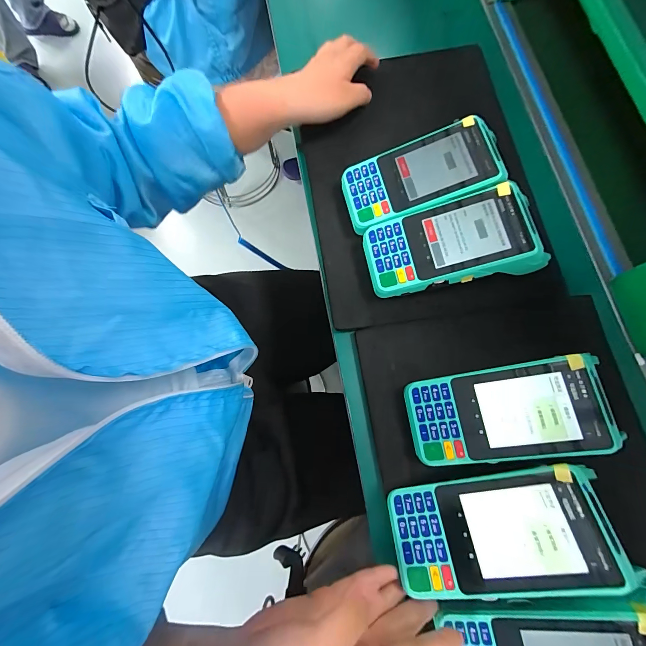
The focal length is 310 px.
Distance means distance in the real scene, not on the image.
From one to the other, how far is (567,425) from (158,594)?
309 mm

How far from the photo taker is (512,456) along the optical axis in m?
0.25

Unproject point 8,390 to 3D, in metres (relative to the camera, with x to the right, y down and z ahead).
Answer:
(-0.152, 0.033, 0.150)

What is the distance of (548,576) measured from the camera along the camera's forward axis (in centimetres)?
20.8

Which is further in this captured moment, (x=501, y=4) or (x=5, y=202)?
(x=501, y=4)

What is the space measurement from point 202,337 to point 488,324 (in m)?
0.28

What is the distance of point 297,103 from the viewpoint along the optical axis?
325mm

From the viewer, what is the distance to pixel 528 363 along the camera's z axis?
0.849 ft

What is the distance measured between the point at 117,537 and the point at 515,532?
26.3 cm

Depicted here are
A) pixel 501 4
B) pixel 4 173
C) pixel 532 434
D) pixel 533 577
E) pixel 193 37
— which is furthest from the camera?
pixel 193 37

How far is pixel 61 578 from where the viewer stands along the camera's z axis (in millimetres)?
155

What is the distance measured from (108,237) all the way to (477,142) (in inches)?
13.00

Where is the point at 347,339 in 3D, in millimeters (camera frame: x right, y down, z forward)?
(26, 17, 326)

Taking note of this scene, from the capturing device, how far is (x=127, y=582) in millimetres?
180

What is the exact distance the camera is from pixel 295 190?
1.27m

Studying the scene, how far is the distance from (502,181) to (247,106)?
26.3 centimetres

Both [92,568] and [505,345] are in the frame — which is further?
[505,345]

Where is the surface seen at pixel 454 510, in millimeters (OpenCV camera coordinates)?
(104, 148, 244)

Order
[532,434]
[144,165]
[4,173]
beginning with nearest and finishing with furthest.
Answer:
[4,173] < [532,434] < [144,165]

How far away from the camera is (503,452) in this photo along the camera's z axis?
251mm

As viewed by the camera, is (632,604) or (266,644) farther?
(632,604)

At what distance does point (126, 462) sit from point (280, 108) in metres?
0.35

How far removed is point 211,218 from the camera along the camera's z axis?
50.52 inches
